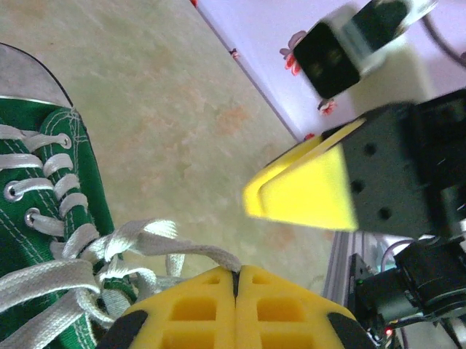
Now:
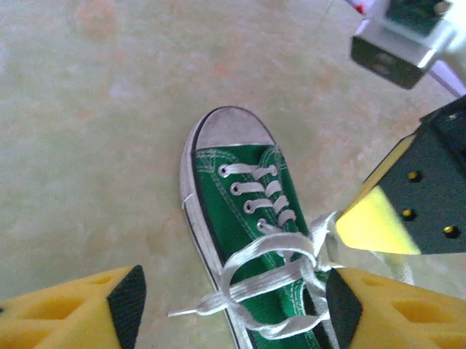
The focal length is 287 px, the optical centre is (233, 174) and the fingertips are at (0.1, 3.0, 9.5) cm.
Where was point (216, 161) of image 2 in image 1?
out of view
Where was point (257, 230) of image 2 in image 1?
[25, 225]
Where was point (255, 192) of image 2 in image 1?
[25, 168]
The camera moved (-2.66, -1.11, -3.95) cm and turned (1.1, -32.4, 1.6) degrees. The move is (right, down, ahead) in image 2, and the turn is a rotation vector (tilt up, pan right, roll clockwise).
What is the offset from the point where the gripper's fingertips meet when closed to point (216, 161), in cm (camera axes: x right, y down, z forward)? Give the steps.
Match in image 1: out of view, so can't triangulate
Depth by eye ~ 21.7 cm
Right of the camera = (x - centre x) * depth / focal length = (216 - 233) * 21.7 / 287 = -1.3 cm
Down from the camera = (y - centre y) * depth / focal length = (161 - 174) * 21.7 / 287 = -1.0 cm
From the fingertips = (right, down, depth) - fingertips = (-1.3, -1.0, 21.7) - (0.1, 3.0, 9.5) = (-1.4, -4.0, 12.2) cm
Between the fingers? no
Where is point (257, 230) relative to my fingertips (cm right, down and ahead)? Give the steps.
Match in image 1: (25, 225)
Lens distortion: small
Corrected for the turn = (25, 225) rotated by (-1.1, 32.4, -1.6) degrees = (216, 223)
Shift in x = 216 - 257 = -41 px
Pixels from centre = 216 - 233 = -17 px
Depth = (focal length * move right - pixels from centre * move ahead) / shift = (287 * (-2.66) - (-17) * (-3.95)) / (-41) = (-763.42 - 67.15) / (-41) = -830.57 / (-41) = 20.3 cm
Right of the camera = (x - centre x) * depth / focal length = (257 - 233) * 20.3 / 287 = 1.7 cm
Down from the camera = (y - centre y) * depth / focal length = (230 - 174) * 20.3 / 287 = 4.0 cm
From the fingertips = (right, down, depth) - fingertips = (1.7, 4.0, 20.3) - (0.1, 3.0, 9.5) = (1.6, 1.0, 10.8) cm
Between the fingers? no
